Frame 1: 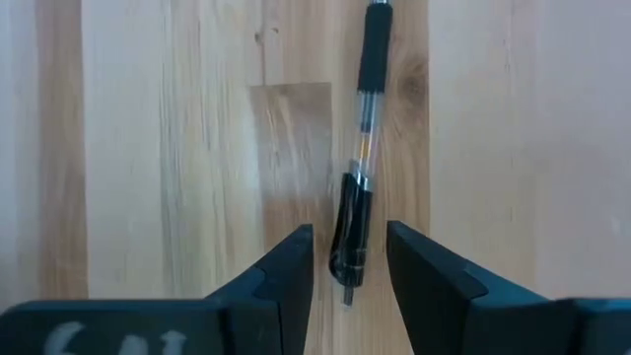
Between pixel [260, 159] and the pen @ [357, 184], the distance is 1.9 inches.
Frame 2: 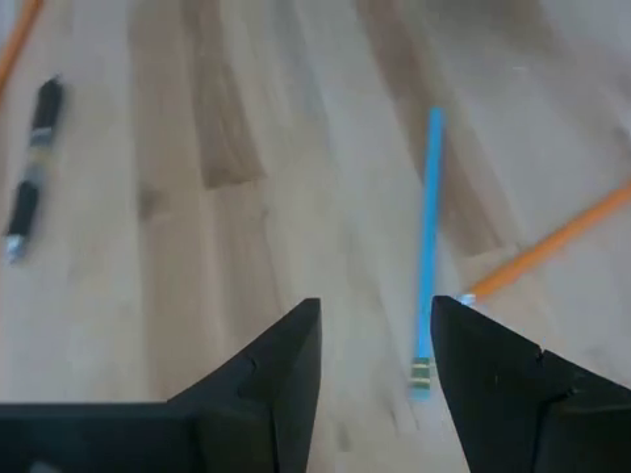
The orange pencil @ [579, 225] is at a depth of 8.9 inches.
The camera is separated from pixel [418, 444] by 7.8 inches.
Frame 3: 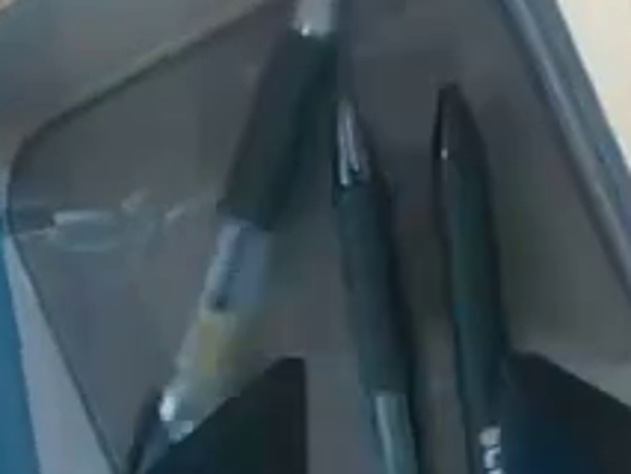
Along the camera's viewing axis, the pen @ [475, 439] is 7.4 inches out.
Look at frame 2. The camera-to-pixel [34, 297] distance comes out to 10.0 inches.
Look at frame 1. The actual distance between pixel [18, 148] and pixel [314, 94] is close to 6.5 inches.
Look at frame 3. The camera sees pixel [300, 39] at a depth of 7.5 inches.
